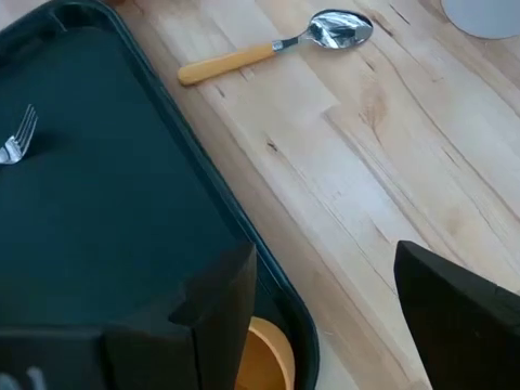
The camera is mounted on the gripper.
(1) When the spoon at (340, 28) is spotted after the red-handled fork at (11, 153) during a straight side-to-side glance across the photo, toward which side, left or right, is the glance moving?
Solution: right
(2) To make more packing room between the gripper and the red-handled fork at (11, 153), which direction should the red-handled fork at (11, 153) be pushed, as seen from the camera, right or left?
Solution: left
